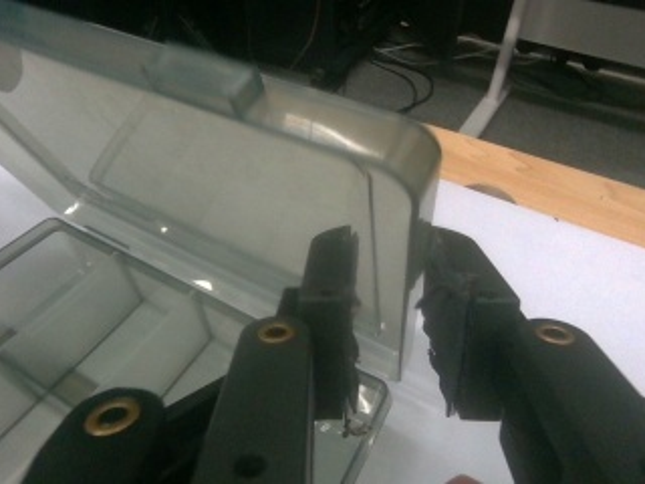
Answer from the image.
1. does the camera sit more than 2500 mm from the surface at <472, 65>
No
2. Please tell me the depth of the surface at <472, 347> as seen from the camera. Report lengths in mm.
Around 79 mm
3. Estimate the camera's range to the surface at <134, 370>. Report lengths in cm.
Around 18.5 cm
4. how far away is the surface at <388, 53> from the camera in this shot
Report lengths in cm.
Around 186.6 cm
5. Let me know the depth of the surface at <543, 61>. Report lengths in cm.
Around 175.1 cm
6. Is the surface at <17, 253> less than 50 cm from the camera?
Yes
